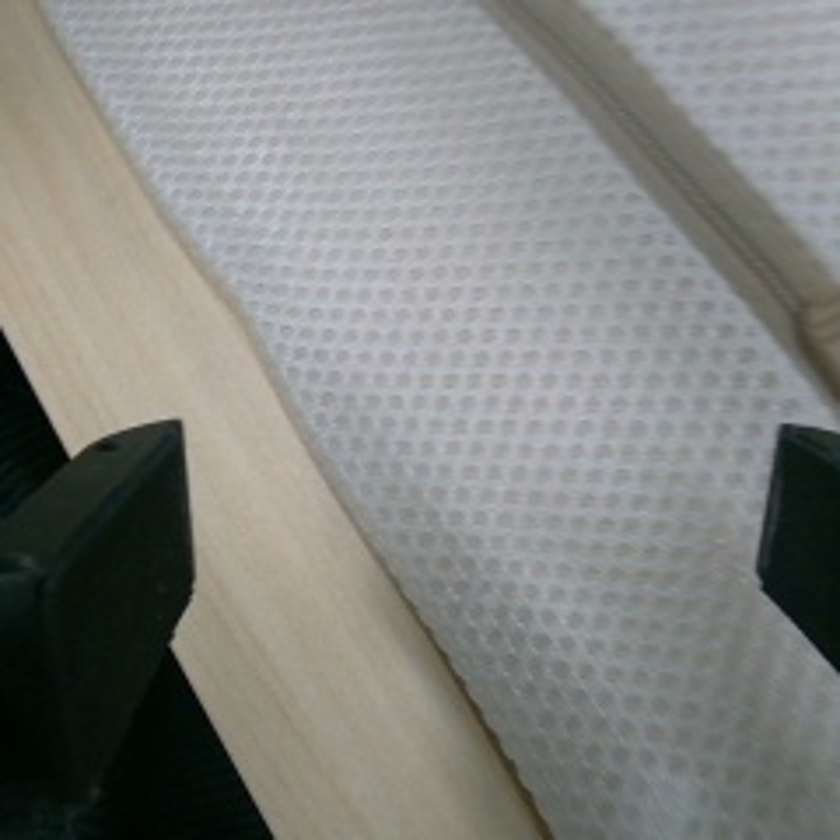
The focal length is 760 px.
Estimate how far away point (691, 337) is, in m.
0.129
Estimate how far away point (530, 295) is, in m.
0.137
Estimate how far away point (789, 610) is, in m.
0.091
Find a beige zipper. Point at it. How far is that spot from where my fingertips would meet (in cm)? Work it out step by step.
Where the fingertips would meet: at (468, 463), depth ≈ 11.2 cm
Beige zipper: at (824, 320), depth ≈ 12.4 cm
Forward = object depth − fingertip depth = 12.4 − 11.2 = 1.2 cm
Right of the fingertips ≈ 5.9 cm
Down from the fingertips ≈ -2.3 cm
Distance = √(forward² + right² + down²) = √(1.2² + 5.9² + (-2.3)²) = 6.4 cm
